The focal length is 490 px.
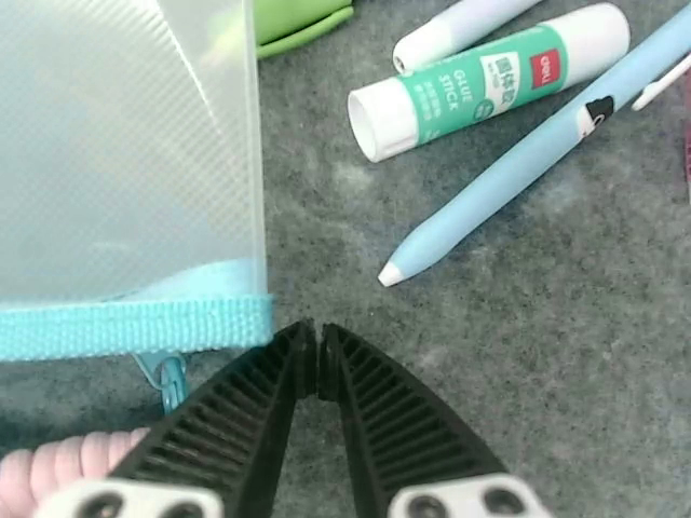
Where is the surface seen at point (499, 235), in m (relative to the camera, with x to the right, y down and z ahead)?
(0.044, -0.007, 0.149)

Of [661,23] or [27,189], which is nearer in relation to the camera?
[27,189]

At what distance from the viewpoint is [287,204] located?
0.140m

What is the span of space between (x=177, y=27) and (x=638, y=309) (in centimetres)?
16.2

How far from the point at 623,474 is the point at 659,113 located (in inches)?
4.51

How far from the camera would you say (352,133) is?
14.4cm

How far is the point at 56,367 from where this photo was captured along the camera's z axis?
131 mm

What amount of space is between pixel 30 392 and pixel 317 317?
0.077 metres

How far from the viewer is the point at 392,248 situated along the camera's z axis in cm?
14.3

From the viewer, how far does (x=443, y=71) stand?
144 mm

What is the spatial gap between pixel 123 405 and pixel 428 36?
5.37 inches

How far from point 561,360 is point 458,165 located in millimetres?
67

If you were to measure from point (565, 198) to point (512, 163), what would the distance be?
0.021m

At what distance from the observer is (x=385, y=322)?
0.142 m

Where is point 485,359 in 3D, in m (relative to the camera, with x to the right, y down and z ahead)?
(0.039, 0.030, 0.145)

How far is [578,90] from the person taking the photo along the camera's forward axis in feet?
0.516

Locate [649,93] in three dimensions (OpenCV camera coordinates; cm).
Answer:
(9.5, -5.4, 15.8)

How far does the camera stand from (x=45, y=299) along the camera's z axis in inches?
4.89

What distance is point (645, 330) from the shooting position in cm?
15.3
